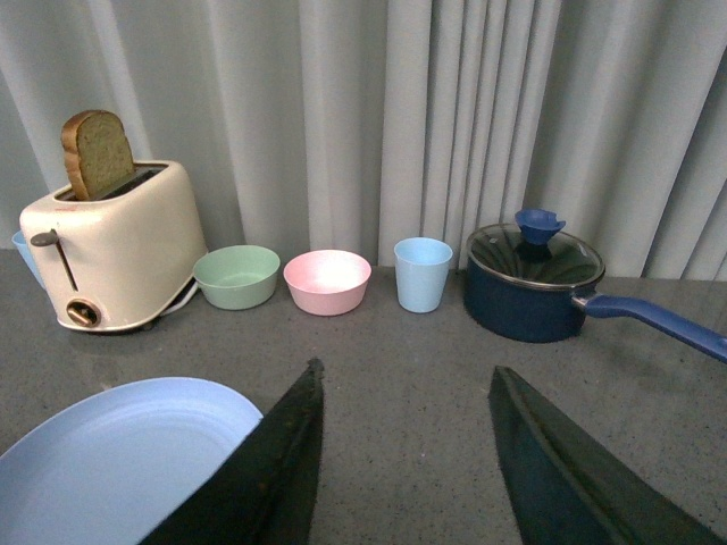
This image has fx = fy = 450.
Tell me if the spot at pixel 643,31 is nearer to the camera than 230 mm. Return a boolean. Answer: false
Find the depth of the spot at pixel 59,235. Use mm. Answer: about 474 mm
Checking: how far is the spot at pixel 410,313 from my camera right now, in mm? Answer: about 599 mm
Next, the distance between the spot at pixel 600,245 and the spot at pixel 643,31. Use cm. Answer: about 30.0 cm
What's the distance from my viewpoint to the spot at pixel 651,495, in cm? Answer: about 6.3 cm
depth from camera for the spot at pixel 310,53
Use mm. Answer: about 547 mm
